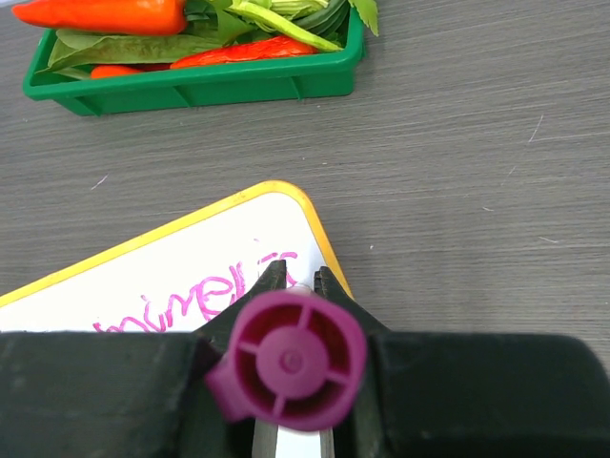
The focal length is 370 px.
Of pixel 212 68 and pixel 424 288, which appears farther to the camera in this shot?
pixel 212 68

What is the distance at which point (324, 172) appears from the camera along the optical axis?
1.111 ft

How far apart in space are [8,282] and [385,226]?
40.1 centimetres

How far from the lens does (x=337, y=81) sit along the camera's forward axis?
1.095ft

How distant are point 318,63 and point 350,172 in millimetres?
94

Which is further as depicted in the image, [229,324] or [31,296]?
[31,296]

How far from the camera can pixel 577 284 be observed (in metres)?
0.26

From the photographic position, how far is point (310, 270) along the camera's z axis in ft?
0.63

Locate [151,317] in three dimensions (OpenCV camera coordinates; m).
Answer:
(-0.085, 0.048, 0.203)

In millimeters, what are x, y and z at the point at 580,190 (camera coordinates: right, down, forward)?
(206, -29, 277)

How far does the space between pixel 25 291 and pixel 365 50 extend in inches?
13.46

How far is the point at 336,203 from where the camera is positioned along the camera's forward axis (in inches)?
12.83

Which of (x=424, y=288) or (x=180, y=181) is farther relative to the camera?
(x=180, y=181)

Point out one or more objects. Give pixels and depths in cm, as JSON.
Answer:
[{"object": "purple marker", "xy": [288, 361], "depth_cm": 5.2}]

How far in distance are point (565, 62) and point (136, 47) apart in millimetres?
396

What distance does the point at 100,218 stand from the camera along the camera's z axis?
39.1 cm

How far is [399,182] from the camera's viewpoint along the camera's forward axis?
317mm

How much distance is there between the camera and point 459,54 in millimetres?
340
